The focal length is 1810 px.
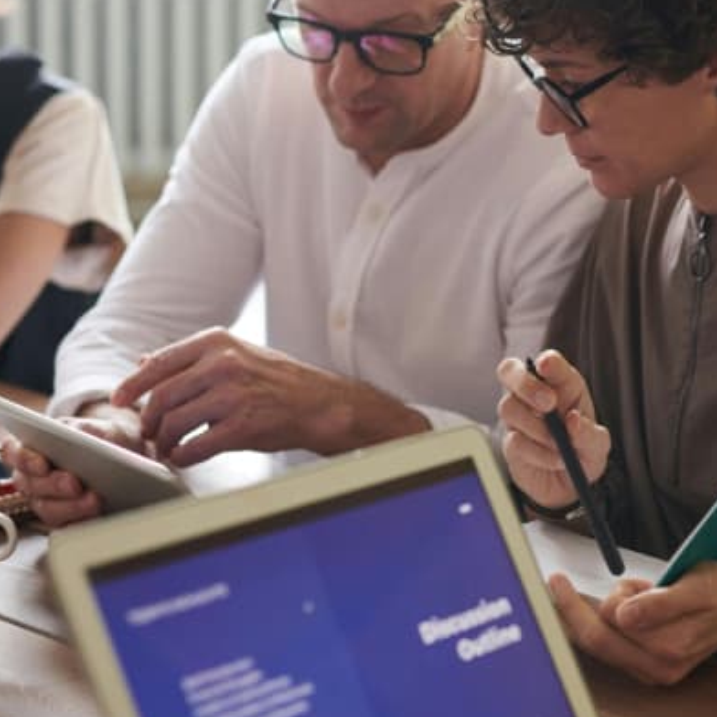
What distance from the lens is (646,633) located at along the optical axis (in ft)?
4.17

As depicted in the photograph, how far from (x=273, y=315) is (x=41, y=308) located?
42 centimetres

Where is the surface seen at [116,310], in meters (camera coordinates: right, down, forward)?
(-0.29, -0.06, 2.19)

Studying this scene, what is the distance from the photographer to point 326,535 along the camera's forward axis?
97cm

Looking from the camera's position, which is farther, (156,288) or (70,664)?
(156,288)

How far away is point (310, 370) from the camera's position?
5.94 feet

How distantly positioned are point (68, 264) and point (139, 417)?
2.65 ft

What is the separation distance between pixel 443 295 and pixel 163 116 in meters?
4.11

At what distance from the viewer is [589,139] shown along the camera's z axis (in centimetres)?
161

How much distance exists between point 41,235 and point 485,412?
71 cm

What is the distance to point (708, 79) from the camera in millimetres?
1601

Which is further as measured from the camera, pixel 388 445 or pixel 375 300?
pixel 375 300

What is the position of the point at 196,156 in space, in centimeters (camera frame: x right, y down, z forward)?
(-20, -25, 224)

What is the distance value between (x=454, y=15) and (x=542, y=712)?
1.07 metres

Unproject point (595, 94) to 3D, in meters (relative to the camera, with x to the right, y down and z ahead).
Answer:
(0.21, -0.23, 1.59)

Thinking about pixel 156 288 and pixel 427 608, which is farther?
pixel 156 288

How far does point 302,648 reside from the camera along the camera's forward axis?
94 cm

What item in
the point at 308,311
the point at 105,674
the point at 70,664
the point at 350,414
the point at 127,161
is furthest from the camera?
the point at 127,161

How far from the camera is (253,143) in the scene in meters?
2.21

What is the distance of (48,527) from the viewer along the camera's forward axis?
5.31 ft

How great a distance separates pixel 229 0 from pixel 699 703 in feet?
16.3

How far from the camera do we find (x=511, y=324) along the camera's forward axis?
6.54ft

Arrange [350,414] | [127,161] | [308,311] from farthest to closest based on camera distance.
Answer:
[127,161]
[308,311]
[350,414]
